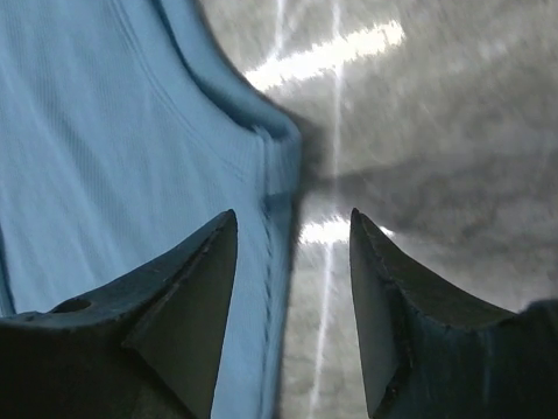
Query: The fabric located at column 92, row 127, left or right of the fingertips, and how much?
Result: 3.5 in left
Query: Please tell me the depth of the fabric as seen from the camera.
Result: 7.9 in
